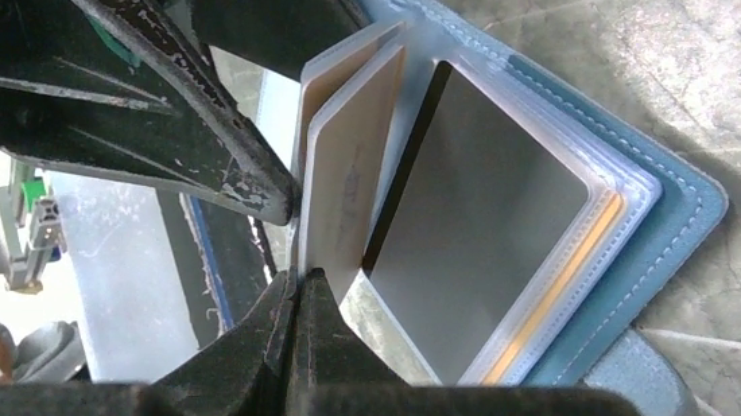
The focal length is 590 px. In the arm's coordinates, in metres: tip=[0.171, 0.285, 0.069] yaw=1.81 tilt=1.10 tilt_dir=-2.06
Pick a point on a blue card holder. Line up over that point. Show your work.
Blue card holder: pixel (687, 212)
Spot straight below the gripper: (429, 256)
Error right in the picture ≈ 0.065 m
Error up in the picture ≈ 0.025 m
Picture right, in the arm's axes = (cos(yaw), sin(yaw)) = (cos(1.81), sin(1.81)) = (-0.237, 0.972)
Picture up, in the arm's axes = (-sin(yaw), cos(yaw)) = (-0.972, -0.237)
Move = error right × picture right + error up × picture up = 0.065 × (-0.237, 0.972) + 0.025 × (-0.972, -0.237) = (-0.040, 0.057) m
Target = tip + move = (0.171, 0.285) + (-0.040, 0.057) = (0.131, 0.342) m
Distance to move = √((-0.040)² + 0.057²) = 0.070 m
Already lined up (within 0.02 m)? 0.070 ≥ 0.02, so no
